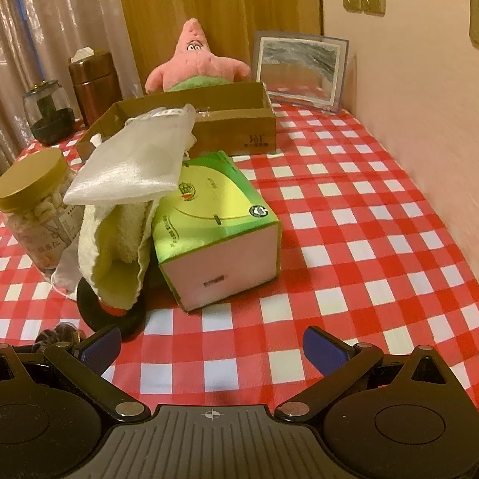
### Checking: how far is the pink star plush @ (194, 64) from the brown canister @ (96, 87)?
22.7 cm

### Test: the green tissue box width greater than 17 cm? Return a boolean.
false

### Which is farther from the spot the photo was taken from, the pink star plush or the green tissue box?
the pink star plush

